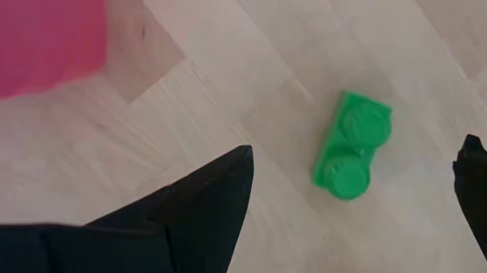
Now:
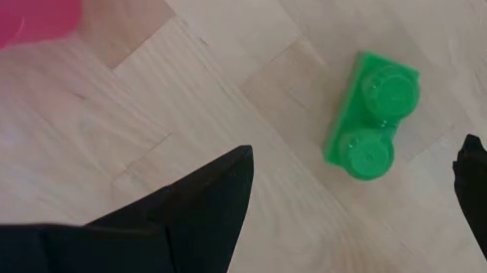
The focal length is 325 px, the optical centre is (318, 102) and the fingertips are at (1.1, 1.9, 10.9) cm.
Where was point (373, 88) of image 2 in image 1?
[352, 122]
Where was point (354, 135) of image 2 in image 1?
[337, 162]
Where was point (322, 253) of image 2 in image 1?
[309, 267]
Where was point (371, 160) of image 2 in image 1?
[350, 182]
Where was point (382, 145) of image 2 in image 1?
[360, 170]
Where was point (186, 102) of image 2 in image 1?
[191, 131]
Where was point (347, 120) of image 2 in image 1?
[331, 149]
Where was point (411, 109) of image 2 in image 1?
[384, 140]
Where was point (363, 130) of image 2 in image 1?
[345, 157]
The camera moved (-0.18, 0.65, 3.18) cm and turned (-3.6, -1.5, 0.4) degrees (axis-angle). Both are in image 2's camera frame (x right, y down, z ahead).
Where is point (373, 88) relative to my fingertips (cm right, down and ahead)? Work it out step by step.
In image 1: (352, 122)
Lens distortion: small
Corrected for the turn = (352, 122) rotated by (3.6, 1.5, -0.4) degrees = (361, 101)
Disparity in y = 101 - 88 = 13 px
Pixels from centre = 101 - 102 = -1 px
Depth = (focal length * move down - pixels from centre * move ahead) / disparity = (325 * 0.65 - (-1) * 3.18) / 13 = (211.25 - (-3.18)) / 13 = 214.43 / 13 = 16.5 cm
Right of the camera = (x - centre x) * depth / focal length = (373 - 318) * 16.5 / 325 = 2.8 cm
Down from the camera = (y - centre y) * depth / focal length = (88 - 102) * 16.5 / 325 = -0.7 cm
Offset = (right, down, depth) - fingertips = (2.8, -0.7, 16.5) - (1.1, 1.9, 10.9) = (1.7, -2.6, 5.6) cm
Between the fingers? no
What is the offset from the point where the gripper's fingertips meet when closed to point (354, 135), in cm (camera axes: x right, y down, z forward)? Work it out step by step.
In image 1: (337, 162)
Lens distortion: small
Corrected for the turn = (337, 162) rotated by (3.6, 1.5, -0.4) degrees = (346, 141)
Disparity in x = 346 - 354 = -8 px, too small to triangulate
Depth ~ 15.9 cm
Right of the camera = (x - centre x) * depth / focal length = (354 - 318) * 15.9 / 325 = 1.8 cm
Down from the camera = (y - centre y) * depth / focal length = (135 - 102) * 15.9 / 325 = 1.6 cm
Offset = (right, down, depth) - fingertips = (1.8, 1.6, 15.9) - (1.1, 1.9, 10.9) = (0.7, -0.3, 5.0) cm
Between the fingers? no
